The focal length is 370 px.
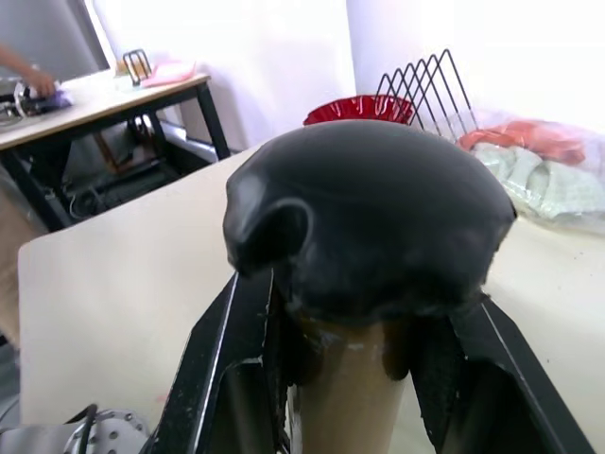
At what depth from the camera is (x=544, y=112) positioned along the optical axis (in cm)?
61.8

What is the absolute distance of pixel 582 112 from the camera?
1.887 feet

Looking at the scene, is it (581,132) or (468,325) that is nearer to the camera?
(468,325)

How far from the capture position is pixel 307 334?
6.7 cm

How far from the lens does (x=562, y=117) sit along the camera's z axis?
600mm

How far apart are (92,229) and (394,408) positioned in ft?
2.423

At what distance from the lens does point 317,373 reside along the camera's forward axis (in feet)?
0.232

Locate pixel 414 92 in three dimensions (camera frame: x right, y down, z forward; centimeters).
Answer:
(24.6, -29.2, 81.5)

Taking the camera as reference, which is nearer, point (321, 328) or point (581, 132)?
point (321, 328)

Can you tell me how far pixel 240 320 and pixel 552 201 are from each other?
50.3cm

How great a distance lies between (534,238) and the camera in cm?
46.2

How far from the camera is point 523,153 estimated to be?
51.7 centimetres

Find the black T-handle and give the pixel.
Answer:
(368,217)

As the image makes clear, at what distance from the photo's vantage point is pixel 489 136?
1.878 feet

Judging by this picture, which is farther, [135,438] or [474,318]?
[135,438]

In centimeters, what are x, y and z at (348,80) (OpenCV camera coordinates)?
(12.3, -38.6, 99.7)

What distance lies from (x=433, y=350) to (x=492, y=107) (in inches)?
28.93

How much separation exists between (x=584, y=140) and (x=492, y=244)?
2.235ft
